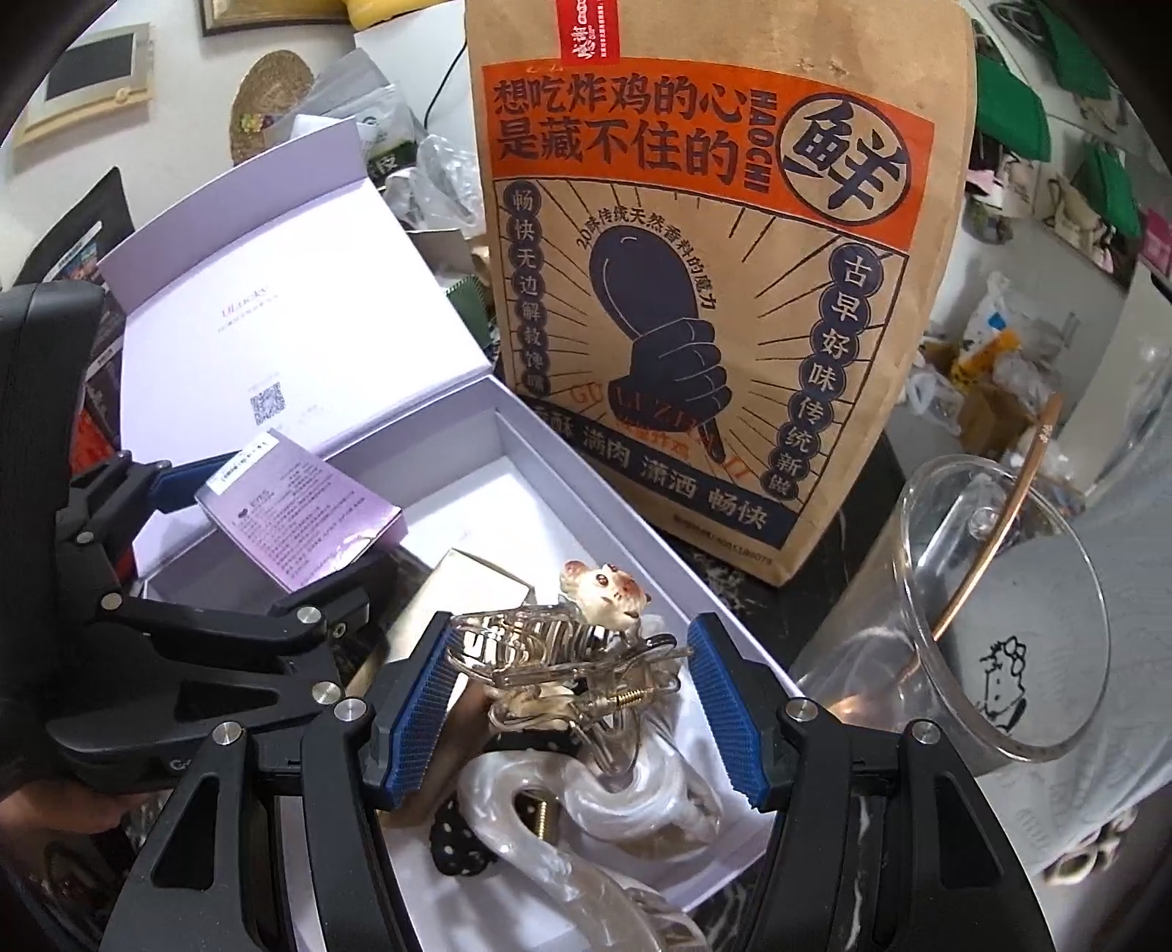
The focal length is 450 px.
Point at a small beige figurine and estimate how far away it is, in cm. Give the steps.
Position in the image: (608, 596)
Endpoints: (561, 574), (641, 614)
Apparent span = sqrt((641 - 561)^2 + (614 - 574)^2) = 89 px
Actual span: about 2.1 cm
Depth = focal length * actual span / apparent span = 450 * 2.1 / 89 = 10.6 cm
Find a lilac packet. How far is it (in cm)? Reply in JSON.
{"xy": [294, 513], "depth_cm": 15.0}
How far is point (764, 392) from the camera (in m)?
0.133
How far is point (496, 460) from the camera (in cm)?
24.8
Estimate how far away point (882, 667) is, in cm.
8.0
